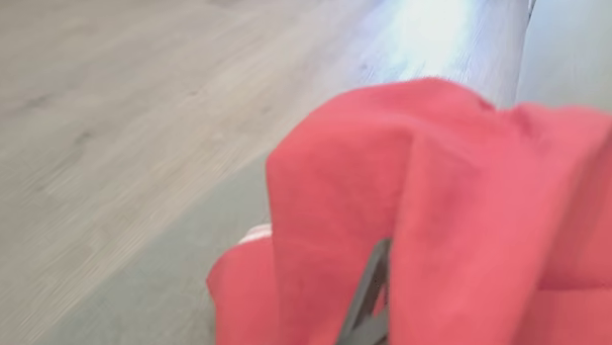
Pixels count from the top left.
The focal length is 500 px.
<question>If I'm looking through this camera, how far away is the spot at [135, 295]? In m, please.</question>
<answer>0.252 m.</answer>
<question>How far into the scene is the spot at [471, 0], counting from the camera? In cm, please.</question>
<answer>199.6 cm.</answer>
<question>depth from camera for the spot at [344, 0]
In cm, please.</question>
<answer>181.5 cm.</answer>
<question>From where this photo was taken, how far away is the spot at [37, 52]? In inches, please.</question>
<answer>51.4 in.</answer>
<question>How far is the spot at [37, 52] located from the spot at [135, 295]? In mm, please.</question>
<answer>1229 mm.</answer>
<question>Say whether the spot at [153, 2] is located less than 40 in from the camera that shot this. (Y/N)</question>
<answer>N.</answer>
